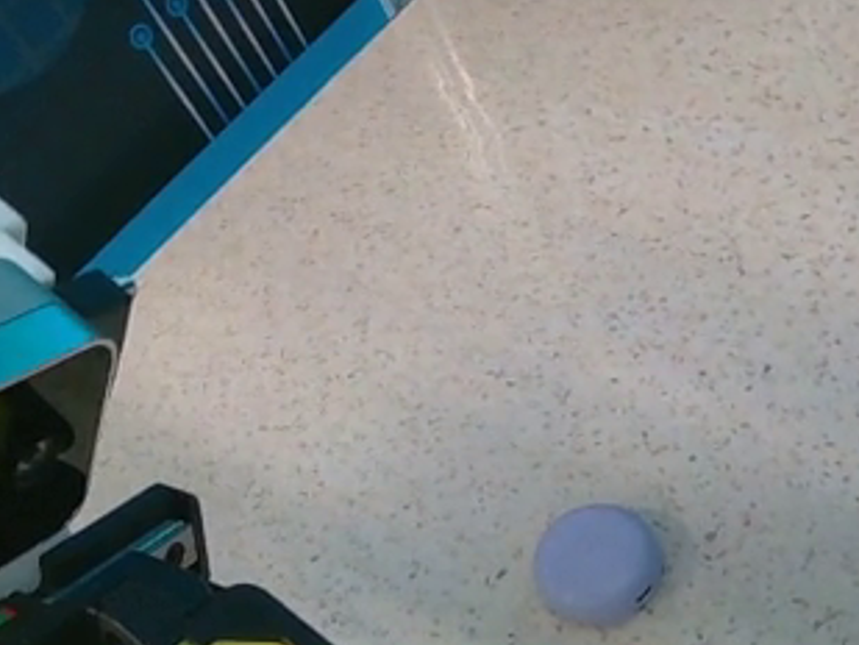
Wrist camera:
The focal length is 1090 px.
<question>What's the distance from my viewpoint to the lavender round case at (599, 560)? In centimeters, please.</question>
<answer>about 41.5 cm</answer>
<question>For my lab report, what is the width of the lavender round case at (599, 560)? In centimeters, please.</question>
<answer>about 4.9 cm</answer>
